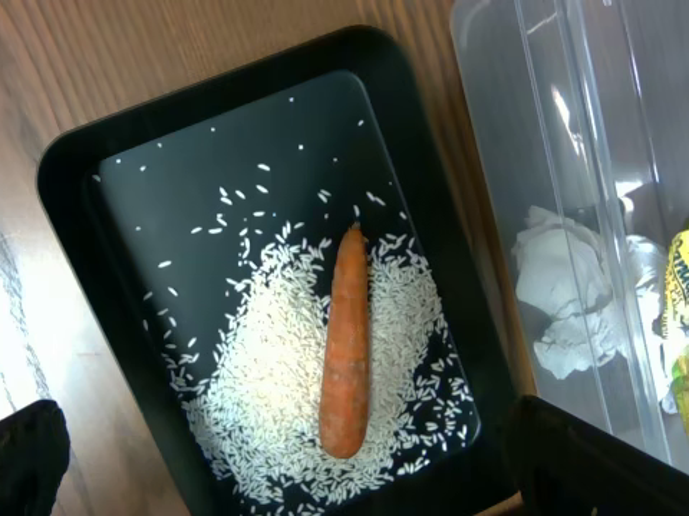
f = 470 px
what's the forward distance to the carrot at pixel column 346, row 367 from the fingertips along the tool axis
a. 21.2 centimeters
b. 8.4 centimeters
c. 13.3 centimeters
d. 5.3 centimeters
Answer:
c.
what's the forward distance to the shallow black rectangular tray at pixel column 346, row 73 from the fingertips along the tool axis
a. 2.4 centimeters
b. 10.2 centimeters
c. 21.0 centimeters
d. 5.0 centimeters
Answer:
c.
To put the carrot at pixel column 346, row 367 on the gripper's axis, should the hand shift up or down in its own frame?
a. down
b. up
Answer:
a.
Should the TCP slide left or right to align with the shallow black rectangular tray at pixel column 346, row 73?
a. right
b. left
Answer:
a.
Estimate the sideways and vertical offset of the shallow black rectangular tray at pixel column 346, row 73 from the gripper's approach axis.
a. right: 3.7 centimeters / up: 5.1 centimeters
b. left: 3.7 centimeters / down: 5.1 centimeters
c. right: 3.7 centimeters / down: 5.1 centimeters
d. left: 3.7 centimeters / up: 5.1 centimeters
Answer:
a.
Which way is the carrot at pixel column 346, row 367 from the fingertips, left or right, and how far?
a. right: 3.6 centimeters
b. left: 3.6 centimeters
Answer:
a.
